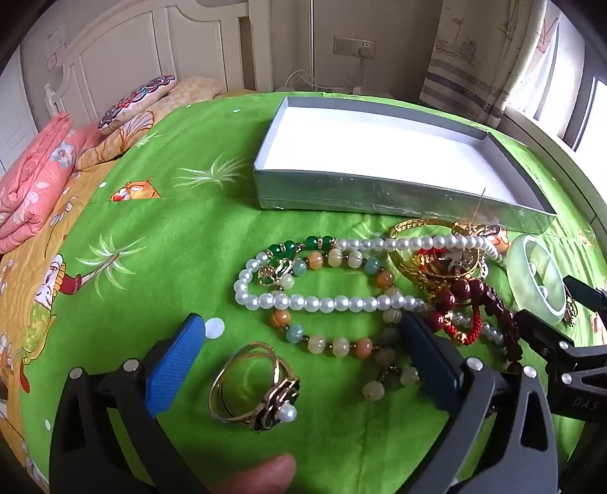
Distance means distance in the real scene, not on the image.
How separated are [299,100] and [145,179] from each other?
19.6 cm

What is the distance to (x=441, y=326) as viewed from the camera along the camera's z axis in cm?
9.7

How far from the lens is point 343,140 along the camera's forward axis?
22.0 centimetres

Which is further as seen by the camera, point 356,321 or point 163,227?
point 163,227

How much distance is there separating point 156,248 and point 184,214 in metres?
0.04

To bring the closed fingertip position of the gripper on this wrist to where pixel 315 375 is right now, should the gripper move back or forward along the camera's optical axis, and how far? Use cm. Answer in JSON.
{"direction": "back", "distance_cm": 3.1}

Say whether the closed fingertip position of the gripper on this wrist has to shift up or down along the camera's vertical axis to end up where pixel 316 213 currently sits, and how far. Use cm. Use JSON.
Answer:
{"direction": "up", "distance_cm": 6.0}

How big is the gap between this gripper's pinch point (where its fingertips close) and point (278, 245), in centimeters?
4.1

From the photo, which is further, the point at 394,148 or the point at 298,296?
the point at 394,148

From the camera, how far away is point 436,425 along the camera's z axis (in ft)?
0.26

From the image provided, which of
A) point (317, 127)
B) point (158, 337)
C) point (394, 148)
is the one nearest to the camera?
point (158, 337)

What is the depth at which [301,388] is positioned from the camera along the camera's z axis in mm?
96

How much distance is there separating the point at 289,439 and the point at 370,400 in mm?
42

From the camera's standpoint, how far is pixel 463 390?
0.174 feet

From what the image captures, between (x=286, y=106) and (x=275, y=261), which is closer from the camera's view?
(x=275, y=261)

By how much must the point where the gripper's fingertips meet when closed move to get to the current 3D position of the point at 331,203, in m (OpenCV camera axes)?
(0.020, -0.066, 0.022)

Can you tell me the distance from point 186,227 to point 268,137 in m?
0.09

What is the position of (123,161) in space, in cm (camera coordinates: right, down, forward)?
(-23.4, -11.6, 22.3)

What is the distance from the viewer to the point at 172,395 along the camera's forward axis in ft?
0.22

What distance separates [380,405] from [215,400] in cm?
7.9

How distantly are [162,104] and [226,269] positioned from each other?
81.1 cm

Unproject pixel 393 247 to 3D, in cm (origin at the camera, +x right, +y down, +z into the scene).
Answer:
(5.2, -0.1, 12.7)

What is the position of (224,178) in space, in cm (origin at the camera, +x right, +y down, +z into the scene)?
(-6.7, -6.2, 18.7)

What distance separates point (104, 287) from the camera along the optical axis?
0.398 feet

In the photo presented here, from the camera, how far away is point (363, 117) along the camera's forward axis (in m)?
0.25

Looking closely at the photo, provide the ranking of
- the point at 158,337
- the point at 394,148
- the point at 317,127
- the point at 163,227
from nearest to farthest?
the point at 158,337 → the point at 163,227 → the point at 394,148 → the point at 317,127

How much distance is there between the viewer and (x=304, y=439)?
8.0cm
